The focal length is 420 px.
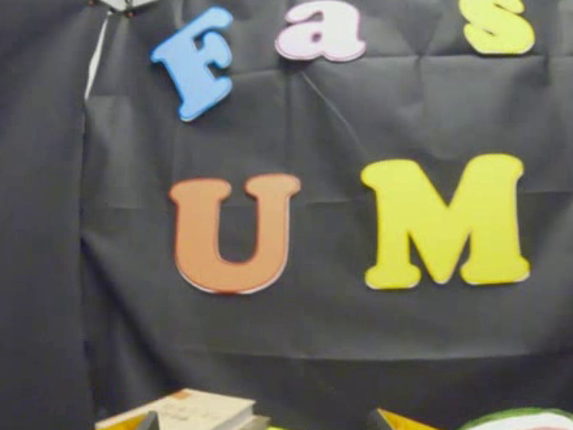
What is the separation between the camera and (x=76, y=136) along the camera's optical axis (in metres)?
1.082

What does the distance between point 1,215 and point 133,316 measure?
0.447m

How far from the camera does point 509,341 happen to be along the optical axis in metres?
0.781

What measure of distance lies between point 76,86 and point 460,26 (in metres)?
1.096

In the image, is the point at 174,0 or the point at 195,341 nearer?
the point at 195,341

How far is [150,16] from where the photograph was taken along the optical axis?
4.053 ft

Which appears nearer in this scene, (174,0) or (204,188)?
(204,188)

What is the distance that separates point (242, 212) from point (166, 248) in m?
0.234

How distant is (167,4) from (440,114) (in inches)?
38.71

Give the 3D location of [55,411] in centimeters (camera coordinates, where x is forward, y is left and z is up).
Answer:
(85.2, 59.5, -57.7)

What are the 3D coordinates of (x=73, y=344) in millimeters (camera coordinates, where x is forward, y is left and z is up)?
(961, 561, -389)

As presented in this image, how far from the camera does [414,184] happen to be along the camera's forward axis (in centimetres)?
90.9

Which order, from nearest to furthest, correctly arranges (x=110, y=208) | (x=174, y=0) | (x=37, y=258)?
(x=37, y=258) → (x=110, y=208) → (x=174, y=0)

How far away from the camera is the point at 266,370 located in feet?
2.978

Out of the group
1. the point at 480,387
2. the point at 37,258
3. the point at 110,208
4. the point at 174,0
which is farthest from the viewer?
the point at 174,0

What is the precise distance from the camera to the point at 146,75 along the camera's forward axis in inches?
46.51

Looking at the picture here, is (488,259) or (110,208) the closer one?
(488,259)

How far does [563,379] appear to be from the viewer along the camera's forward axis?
0.723 m

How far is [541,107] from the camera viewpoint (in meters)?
0.852

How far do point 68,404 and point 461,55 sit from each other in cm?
144.4

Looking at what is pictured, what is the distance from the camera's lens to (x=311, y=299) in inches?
36.23

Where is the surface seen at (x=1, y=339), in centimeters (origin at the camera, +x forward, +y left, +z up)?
(78.3, 66.9, -33.0)

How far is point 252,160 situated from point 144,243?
373mm
